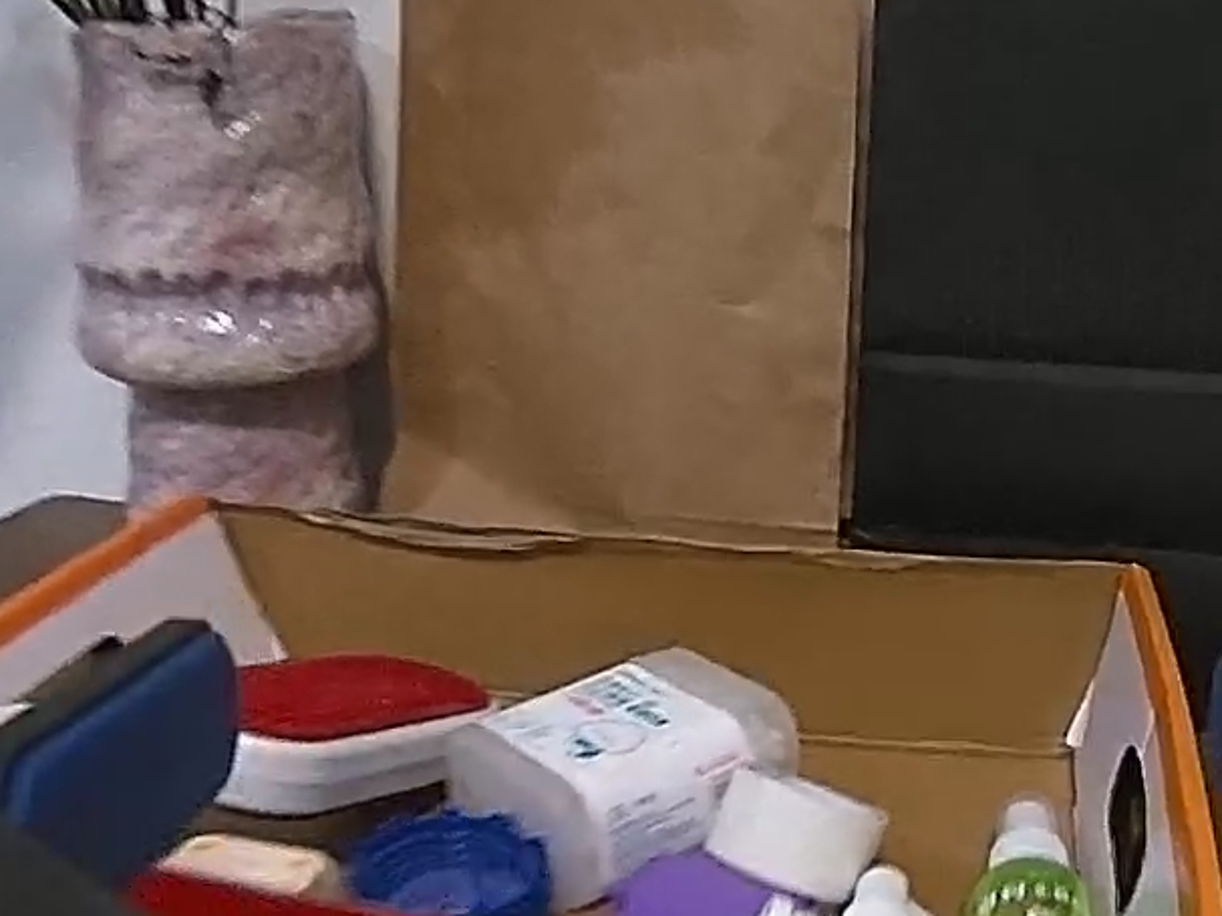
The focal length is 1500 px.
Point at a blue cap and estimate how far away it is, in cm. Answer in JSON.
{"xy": [457, 864], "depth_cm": 36.0}
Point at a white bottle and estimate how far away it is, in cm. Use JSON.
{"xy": [619, 743], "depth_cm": 39.7}
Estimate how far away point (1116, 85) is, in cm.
48.3
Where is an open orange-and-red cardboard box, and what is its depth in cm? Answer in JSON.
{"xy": [1172, 703], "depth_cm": 36.0}
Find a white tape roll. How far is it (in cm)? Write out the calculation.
Position in the image: (800, 834)
Endpoints: (721, 807), (871, 867)
Size in the image = sqrt((871 - 721)**2 + (867 - 807)**2) = 162 px
Actual size ~ 4.2 cm
Depth = focal length * actual size / size in the image = 1500 * 4.2 / 162 = 38.9 cm
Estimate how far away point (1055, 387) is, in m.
0.498
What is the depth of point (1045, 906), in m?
0.338
